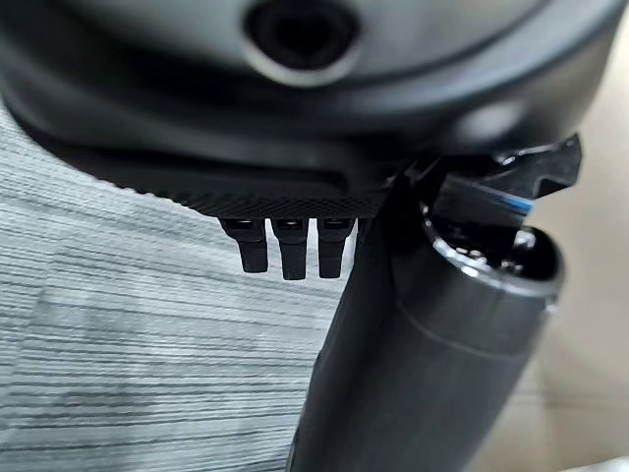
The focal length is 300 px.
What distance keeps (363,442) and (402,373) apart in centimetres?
2.5

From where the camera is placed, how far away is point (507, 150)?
63 millimetres

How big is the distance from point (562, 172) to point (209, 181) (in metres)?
0.080

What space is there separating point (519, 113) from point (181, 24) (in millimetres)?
65

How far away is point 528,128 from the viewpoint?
2.48 inches

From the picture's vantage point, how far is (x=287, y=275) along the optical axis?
0.520ft

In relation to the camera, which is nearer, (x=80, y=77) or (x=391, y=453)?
(x=80, y=77)

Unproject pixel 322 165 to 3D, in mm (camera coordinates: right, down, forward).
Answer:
(-1, -18, 66)

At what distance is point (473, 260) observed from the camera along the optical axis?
0.203 feet

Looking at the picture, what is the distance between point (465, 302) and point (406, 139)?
3.4 centimetres

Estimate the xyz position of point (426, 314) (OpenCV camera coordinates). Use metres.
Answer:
(0.020, 0.014, 0.060)

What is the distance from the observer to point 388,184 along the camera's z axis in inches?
2.78

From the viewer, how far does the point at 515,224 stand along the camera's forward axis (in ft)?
0.215

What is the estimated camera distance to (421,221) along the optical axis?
62 millimetres

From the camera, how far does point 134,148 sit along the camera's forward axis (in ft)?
0.204

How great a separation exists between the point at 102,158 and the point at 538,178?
0.095 metres

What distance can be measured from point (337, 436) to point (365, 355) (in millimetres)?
28

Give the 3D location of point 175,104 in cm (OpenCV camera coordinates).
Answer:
(-2.9, -2.7, 5.6)

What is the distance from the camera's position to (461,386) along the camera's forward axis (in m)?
0.064

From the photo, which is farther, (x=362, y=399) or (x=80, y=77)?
(x=362, y=399)

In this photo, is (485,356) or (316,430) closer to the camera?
(485,356)
